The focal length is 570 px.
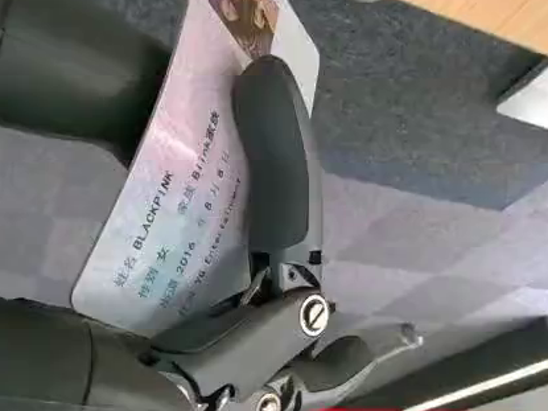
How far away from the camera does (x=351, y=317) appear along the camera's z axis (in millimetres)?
2932

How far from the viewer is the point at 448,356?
147.27 inches

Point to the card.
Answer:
(194,190)

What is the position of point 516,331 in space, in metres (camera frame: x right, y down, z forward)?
(1.447, 0.749, 3.390)

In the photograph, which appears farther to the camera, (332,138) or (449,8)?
(332,138)

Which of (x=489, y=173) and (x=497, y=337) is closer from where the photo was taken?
(x=489, y=173)

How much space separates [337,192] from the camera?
1.81m

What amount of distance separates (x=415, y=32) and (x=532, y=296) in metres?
2.11

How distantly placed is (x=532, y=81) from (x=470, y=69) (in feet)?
0.50

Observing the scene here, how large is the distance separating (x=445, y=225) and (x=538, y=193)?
1.091 ft

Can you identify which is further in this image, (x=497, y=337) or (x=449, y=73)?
(x=497, y=337)

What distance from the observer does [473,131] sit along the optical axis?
1609 millimetres

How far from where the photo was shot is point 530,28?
0.793 feet

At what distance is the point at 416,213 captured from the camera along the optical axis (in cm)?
200.0

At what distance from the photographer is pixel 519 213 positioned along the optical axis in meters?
2.08

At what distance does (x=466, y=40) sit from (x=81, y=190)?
109.9 cm

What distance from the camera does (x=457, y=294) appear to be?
9.074 ft

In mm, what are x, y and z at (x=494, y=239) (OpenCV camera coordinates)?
(874, 136, 2260)
